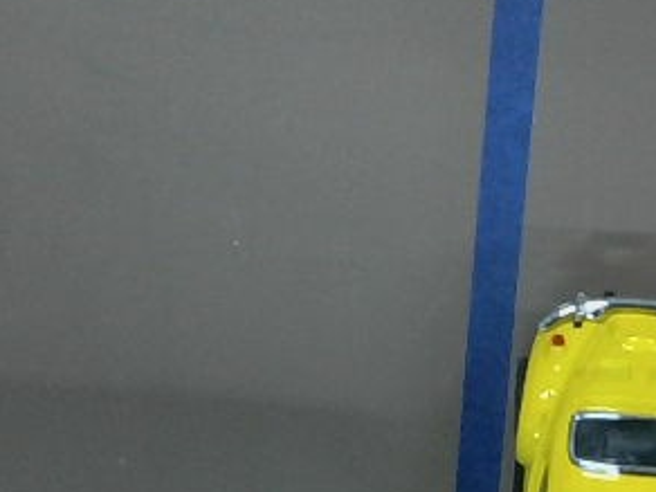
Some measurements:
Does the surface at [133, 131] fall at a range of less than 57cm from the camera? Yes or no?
Yes
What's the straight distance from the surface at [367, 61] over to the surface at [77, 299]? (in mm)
About 87mm
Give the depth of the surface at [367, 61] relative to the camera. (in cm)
About 22.1cm
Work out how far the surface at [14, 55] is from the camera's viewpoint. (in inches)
About 9.4in
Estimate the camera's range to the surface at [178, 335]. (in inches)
About 9.6in
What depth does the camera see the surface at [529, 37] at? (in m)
About 0.212m
